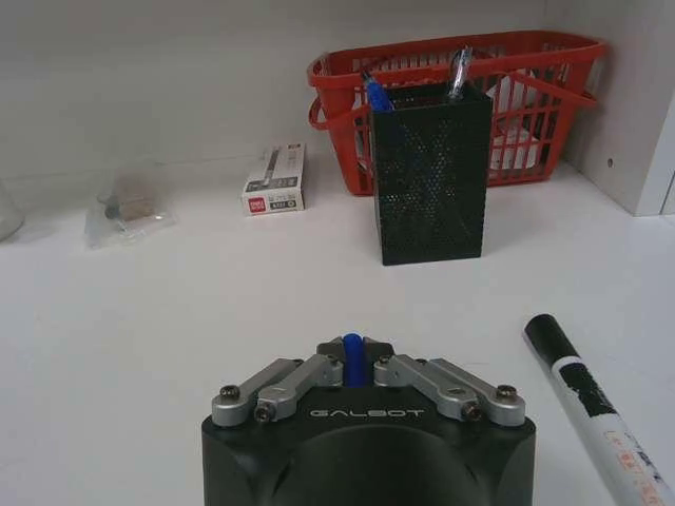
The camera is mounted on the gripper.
From the look of it, the spot at (518, 244) is 0.299 metres from the camera.
The distance of the spot at (191, 456) from the spot at (518, 244) is about 0.251 metres.
Of the spot at (538, 330) and the spot at (310, 179), the lower depth value goes to the spot at (538, 330).
Of the spot at (191, 456) and the spot at (508, 25), the more remote from the camera is the spot at (508, 25).
The depth of the spot at (558, 411) is 0.183 metres.
